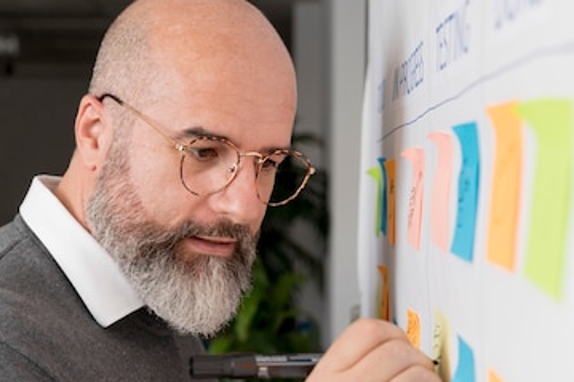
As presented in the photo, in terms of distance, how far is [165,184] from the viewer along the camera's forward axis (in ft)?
3.64

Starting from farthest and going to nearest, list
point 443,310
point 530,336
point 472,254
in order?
point 443,310, point 472,254, point 530,336

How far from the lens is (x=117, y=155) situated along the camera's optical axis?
3.85 ft

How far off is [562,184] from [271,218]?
5.13 m

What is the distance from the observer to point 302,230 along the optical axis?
7.83 metres

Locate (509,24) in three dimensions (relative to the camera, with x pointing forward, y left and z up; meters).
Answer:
(0.53, -0.11, 0.08)

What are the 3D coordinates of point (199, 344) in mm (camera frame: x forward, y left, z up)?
(1595, 128, -223)

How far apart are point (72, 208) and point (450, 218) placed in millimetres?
666

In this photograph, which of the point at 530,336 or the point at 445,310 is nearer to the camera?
the point at 530,336

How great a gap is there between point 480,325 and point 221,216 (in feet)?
1.68

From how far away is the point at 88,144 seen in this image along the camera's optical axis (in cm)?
125

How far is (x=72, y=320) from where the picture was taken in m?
1.13

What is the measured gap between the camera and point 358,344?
76cm

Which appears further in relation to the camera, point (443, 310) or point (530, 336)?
point (443, 310)

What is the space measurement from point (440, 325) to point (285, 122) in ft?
1.25

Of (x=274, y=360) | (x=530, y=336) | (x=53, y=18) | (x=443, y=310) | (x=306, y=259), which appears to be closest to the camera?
(x=530, y=336)

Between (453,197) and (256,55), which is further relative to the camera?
(256,55)

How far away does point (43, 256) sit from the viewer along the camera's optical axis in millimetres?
1185

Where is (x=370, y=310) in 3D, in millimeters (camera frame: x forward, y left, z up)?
(1310, -99, -142)

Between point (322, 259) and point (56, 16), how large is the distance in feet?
10.6

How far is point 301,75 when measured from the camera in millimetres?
7368

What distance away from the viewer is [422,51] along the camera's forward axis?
0.85 metres

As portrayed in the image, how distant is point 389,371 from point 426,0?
0.28 m
